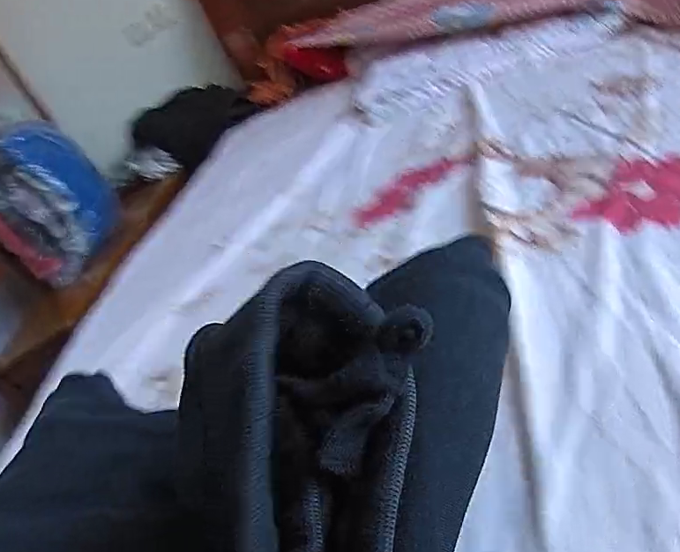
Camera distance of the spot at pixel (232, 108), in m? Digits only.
1.274
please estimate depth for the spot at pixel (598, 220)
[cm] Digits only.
31.8
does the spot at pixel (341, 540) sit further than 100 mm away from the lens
no
